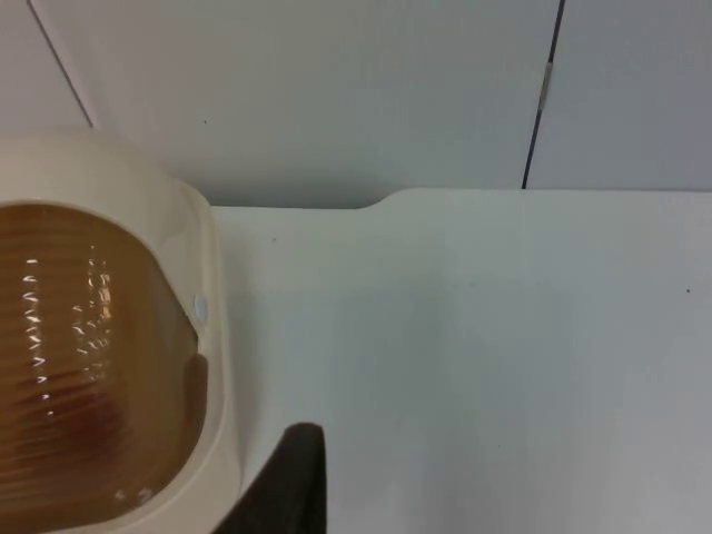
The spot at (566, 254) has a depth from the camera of 60.6 cm.
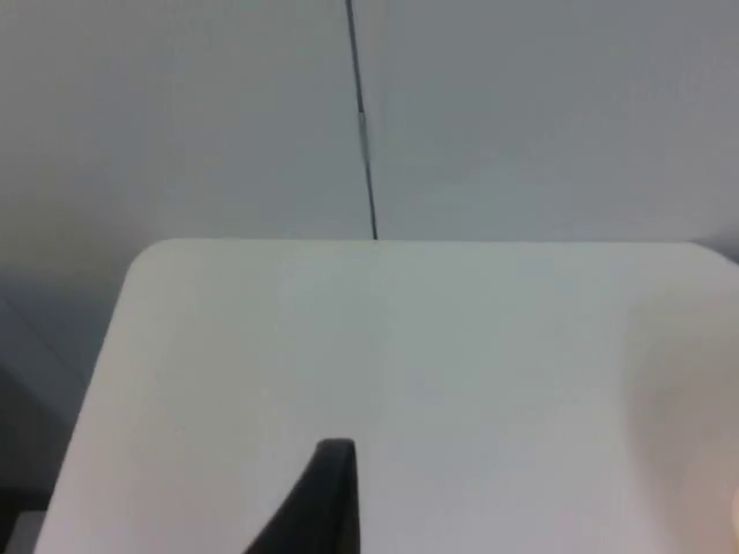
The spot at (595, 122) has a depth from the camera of 49.3 cm.
